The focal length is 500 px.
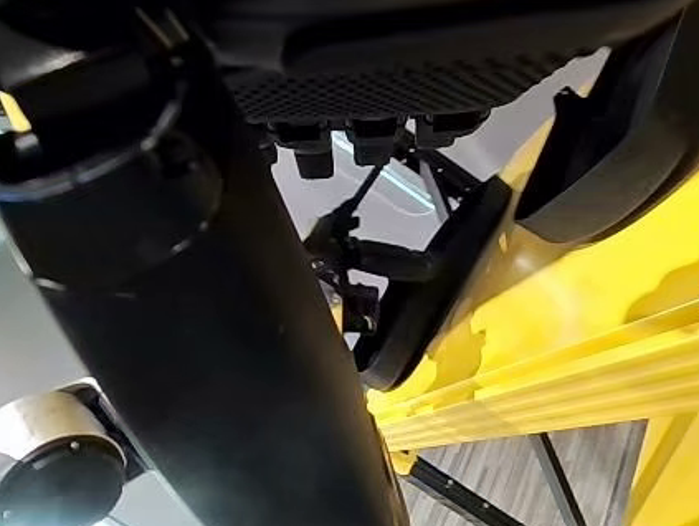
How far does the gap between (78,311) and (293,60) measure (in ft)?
0.114

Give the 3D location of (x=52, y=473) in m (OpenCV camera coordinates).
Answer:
(-0.159, 0.112, 0.251)

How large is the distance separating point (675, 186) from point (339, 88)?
230 mm

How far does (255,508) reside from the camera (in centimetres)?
6.7

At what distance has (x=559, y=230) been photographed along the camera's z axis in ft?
0.960

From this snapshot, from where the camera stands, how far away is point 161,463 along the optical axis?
0.063m

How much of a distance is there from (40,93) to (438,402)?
0.332 m

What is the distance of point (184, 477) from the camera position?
64mm

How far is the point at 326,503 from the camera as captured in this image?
0.224 feet

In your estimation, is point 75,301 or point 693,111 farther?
point 693,111

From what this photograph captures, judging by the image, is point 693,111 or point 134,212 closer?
point 134,212

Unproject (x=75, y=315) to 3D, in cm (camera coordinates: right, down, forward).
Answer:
(-2.9, 0.6, 5.2)

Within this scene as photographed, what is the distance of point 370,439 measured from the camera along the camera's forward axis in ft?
0.234

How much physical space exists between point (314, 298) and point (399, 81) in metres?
0.029

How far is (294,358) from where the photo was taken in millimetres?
58

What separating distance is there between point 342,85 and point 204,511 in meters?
0.060

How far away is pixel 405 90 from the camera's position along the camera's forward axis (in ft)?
0.218

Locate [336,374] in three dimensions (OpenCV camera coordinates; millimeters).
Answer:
(-2, 15, 64)

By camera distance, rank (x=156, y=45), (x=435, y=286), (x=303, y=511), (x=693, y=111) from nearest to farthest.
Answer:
(x=156, y=45), (x=303, y=511), (x=693, y=111), (x=435, y=286)

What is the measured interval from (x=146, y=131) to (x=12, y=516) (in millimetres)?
285

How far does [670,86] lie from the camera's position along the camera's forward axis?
0.804 ft

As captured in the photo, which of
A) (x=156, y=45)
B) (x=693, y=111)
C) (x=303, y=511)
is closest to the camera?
(x=156, y=45)
